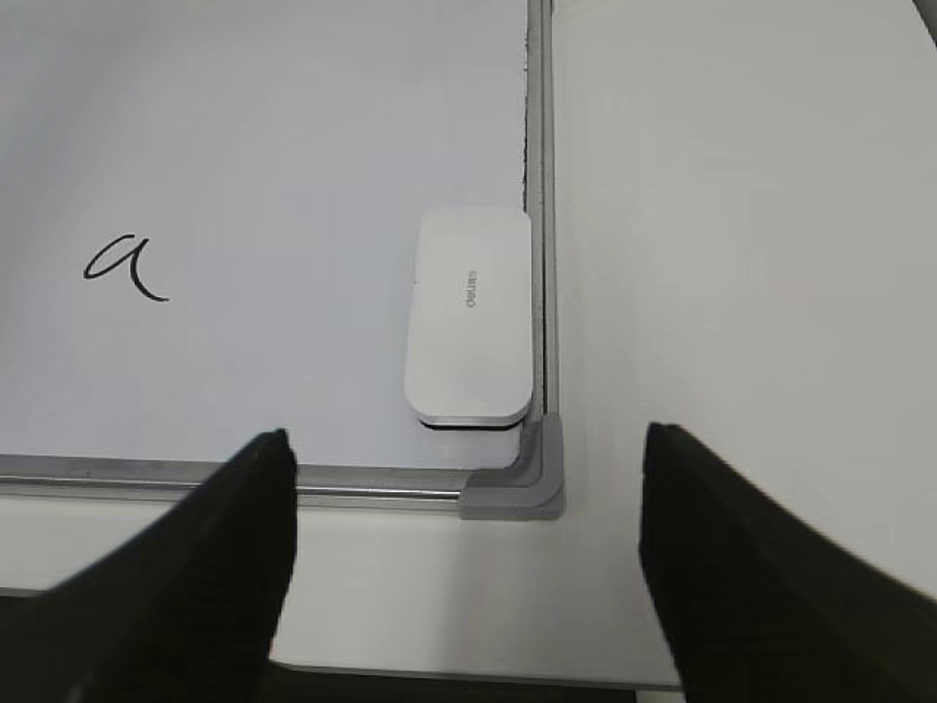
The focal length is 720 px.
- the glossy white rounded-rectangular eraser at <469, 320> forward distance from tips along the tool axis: 26.2 centimetres.
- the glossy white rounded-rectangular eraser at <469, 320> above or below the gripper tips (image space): Above.
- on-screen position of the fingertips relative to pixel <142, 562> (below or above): Above.
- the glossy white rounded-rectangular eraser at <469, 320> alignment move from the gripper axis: Right by 0.7 centimetres, down by 8.8 centimetres.
